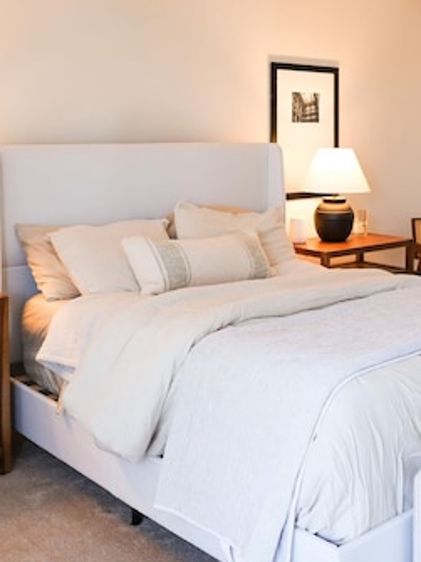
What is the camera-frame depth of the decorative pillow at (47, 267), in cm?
356.2
